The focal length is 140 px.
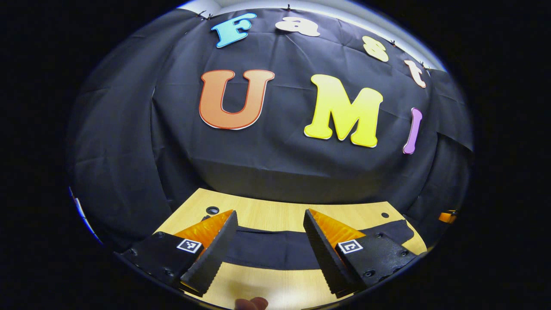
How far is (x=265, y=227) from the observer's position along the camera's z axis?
1.473 ft

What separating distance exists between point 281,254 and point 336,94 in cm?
69.8

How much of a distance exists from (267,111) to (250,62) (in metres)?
0.278

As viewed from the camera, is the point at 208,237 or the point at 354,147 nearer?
the point at 208,237

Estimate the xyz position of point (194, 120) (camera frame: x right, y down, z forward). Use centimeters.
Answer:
(-34.9, -18.2, 50.9)

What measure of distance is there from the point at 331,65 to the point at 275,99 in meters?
0.332

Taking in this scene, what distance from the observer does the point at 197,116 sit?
1.659 feet

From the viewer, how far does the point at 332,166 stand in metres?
0.570

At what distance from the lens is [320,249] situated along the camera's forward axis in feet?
0.259

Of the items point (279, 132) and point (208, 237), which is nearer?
point (208, 237)

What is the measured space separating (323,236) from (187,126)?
64.0cm

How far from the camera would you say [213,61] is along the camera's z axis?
442mm

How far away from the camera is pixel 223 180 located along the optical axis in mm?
592

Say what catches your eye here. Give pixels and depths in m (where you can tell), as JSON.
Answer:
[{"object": "jeans", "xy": [267, 249], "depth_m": 0.329}, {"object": "bench", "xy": [275, 289]}]

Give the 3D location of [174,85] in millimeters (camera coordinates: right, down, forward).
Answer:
(-467, -377, 425)

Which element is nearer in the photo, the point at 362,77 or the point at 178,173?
the point at 362,77

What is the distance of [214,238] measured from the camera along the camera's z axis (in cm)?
8.1

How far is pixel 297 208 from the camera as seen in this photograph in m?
0.598
